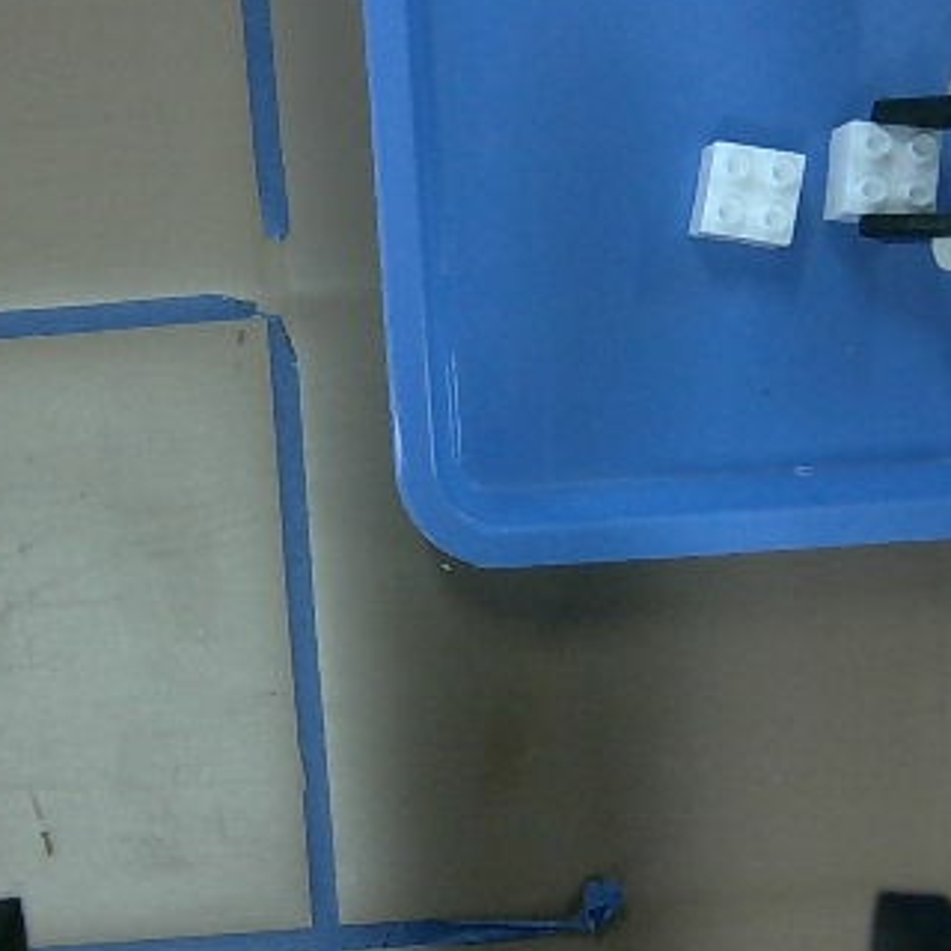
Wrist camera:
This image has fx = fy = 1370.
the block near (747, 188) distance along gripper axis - 331 mm
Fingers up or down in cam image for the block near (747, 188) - Up
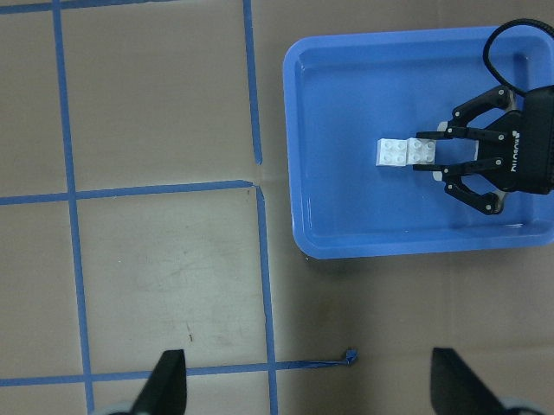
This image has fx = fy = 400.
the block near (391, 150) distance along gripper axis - 339 mm
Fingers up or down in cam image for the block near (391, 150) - Up
